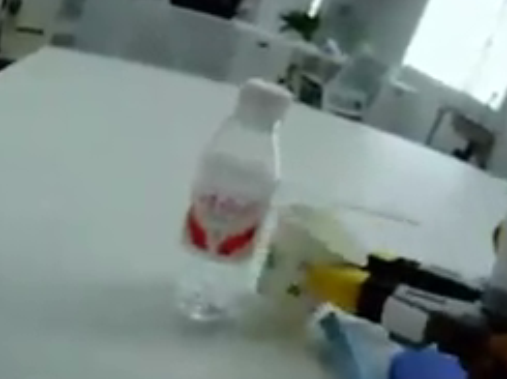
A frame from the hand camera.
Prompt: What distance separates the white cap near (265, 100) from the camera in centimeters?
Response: 25.2 cm

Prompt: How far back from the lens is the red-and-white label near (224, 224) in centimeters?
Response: 28.0 cm

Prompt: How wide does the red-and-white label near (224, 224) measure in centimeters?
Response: 4.9 cm

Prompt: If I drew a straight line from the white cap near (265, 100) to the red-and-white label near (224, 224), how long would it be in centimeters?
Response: 8.3 cm

